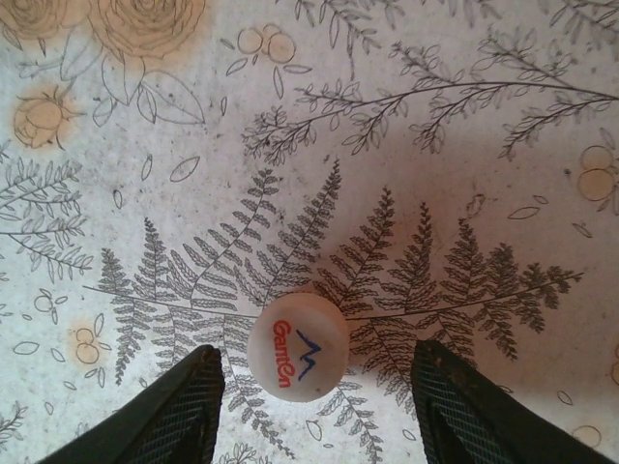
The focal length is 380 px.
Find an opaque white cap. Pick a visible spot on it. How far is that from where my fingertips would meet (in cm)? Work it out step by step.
Where the fingertips would meet: pixel (318, 361), depth ~ 9.6 cm
Opaque white cap: pixel (297, 345), depth ~ 11.2 cm
Ahead = object depth - fingertip depth = 11.2 - 9.6 = 1.6 cm
Right of the fingertips ~ -0.6 cm
Down from the fingertips ~ 0.1 cm
Total distance = sqrt(ahead**2 + right**2 + down**2) = sqrt(1.6**2 + (-0.6)**2 + 0.1**2) = 1.7 cm
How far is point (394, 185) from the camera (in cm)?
11.8
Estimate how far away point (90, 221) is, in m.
0.130
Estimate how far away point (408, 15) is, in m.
0.113
